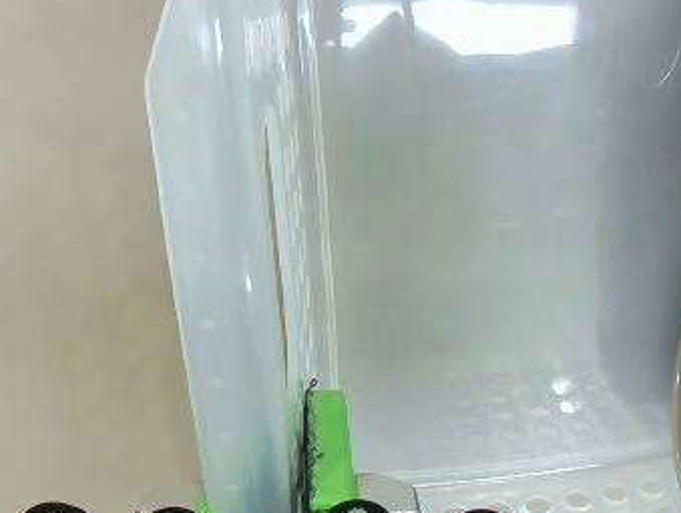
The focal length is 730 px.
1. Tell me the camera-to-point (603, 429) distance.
Its depth is about 8.0 inches.
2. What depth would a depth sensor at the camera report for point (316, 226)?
Estimated at 7.0 inches.
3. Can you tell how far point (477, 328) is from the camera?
It's 7.5 inches away.
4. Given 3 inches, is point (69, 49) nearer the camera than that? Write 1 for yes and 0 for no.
0
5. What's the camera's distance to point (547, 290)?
It's roughly 7.4 inches from the lens.
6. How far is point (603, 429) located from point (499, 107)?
The distance is about 4.0 inches.
